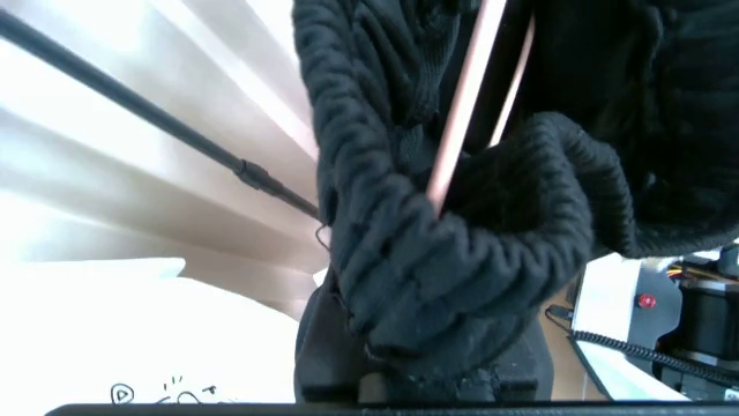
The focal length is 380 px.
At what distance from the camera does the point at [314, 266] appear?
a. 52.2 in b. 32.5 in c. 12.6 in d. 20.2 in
a
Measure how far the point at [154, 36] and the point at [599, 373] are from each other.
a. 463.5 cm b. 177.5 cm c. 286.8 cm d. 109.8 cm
d
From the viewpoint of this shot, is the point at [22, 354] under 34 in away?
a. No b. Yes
b
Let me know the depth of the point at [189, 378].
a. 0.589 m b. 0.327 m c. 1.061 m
a
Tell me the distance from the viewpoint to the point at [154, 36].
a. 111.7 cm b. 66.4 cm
b
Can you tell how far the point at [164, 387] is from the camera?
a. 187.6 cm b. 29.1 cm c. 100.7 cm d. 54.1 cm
d
